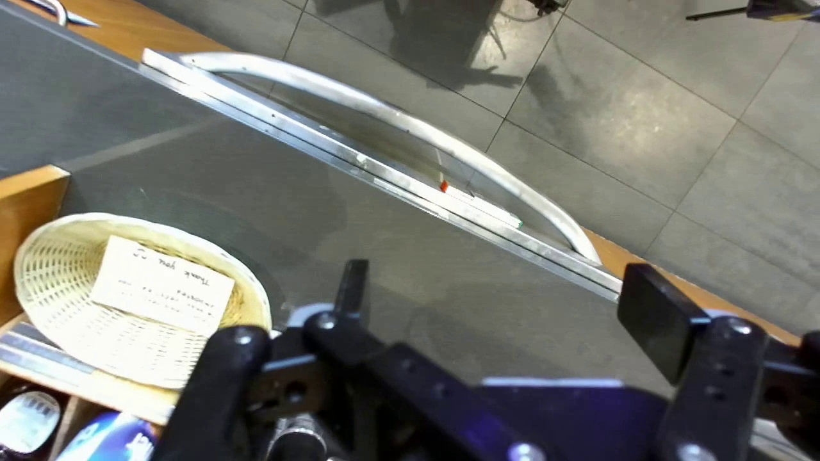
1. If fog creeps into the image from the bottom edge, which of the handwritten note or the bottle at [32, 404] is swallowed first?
the bottle
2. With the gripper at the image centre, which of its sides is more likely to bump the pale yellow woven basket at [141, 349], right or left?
left
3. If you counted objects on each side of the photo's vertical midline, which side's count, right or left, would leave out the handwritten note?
right
